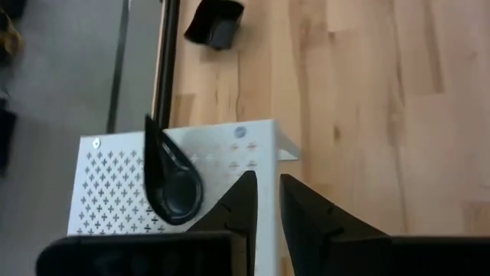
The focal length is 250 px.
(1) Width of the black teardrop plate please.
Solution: Somewhere near 1.6 inches.
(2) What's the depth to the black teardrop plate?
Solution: Approximately 8.2 inches.
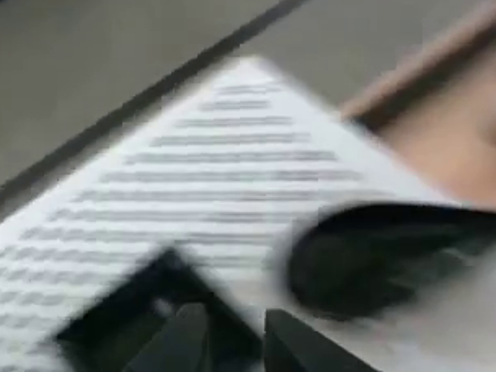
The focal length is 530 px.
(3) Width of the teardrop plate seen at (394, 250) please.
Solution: Somewhere near 1.3 inches.
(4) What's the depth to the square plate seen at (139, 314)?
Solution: Approximately 8.0 inches.
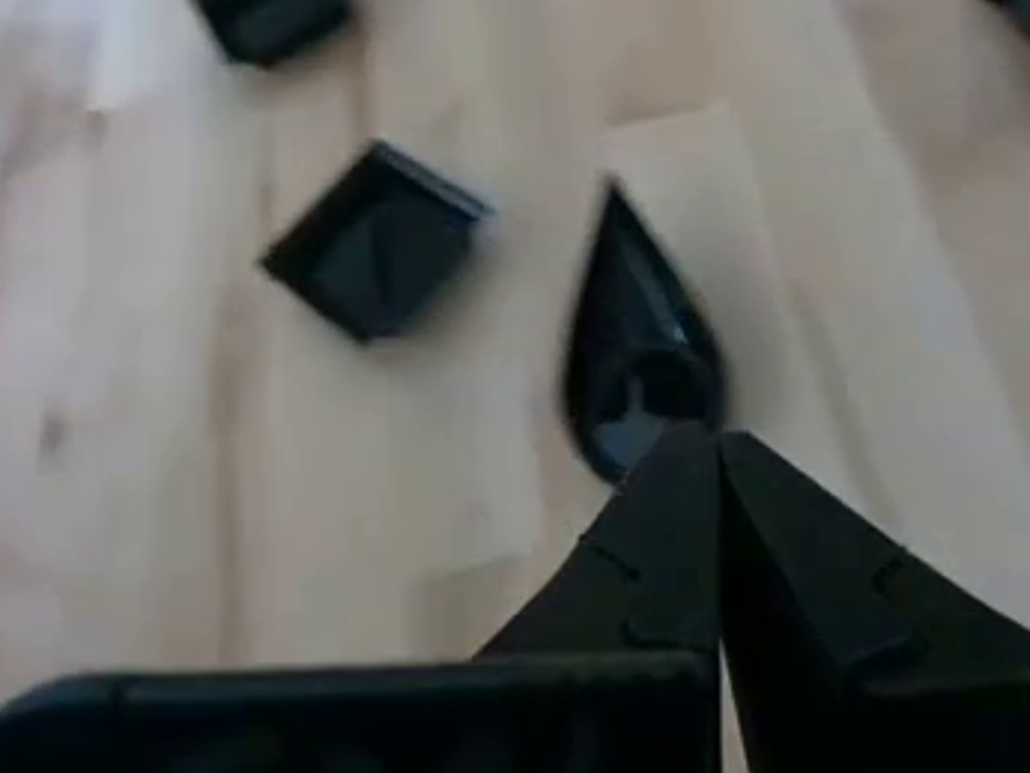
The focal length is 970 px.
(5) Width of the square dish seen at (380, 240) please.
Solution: Somewhere near 2.4 inches.
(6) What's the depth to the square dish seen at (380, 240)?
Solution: Approximately 13.1 inches.
